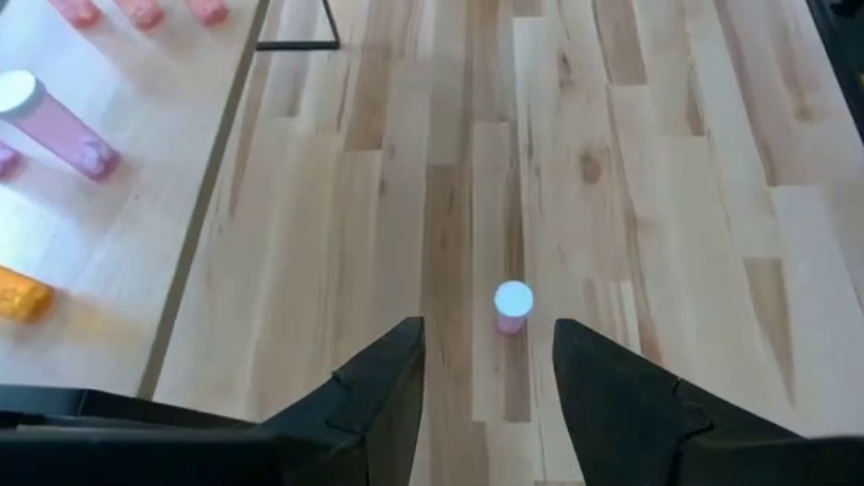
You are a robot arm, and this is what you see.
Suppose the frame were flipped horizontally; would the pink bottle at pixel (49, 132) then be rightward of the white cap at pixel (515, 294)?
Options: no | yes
yes
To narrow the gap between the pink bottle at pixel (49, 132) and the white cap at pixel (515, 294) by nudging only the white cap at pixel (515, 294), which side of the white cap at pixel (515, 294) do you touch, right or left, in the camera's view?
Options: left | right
right
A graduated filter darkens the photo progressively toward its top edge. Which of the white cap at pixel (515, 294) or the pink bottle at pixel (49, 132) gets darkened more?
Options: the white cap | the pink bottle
the pink bottle
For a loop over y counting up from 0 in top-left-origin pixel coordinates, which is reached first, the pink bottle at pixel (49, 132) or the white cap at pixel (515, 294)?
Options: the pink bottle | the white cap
the pink bottle
